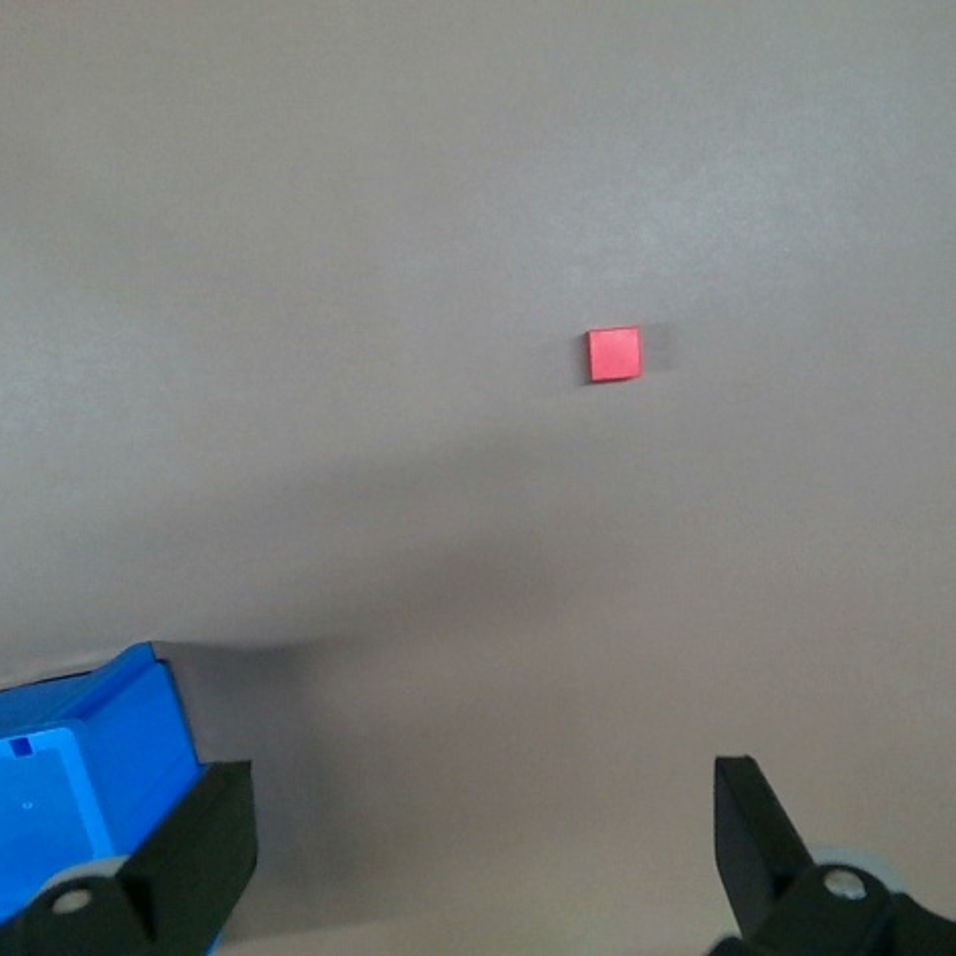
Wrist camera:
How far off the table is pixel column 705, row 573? 0 mm
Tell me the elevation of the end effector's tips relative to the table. 439 mm
